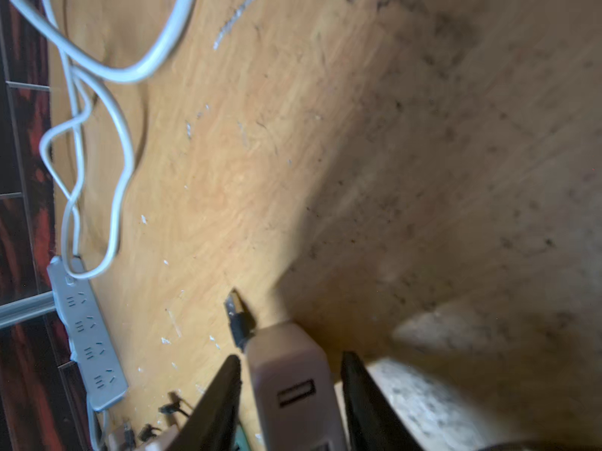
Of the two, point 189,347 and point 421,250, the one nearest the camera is point 421,250.
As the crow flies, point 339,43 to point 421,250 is 0.07 meters.
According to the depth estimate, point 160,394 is 0.27 meters from the camera.
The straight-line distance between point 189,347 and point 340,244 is 0.17 meters.
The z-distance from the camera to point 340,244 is 0.10 meters.
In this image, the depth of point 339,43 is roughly 0.08 meters.
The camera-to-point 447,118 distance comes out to 0.07 meters.
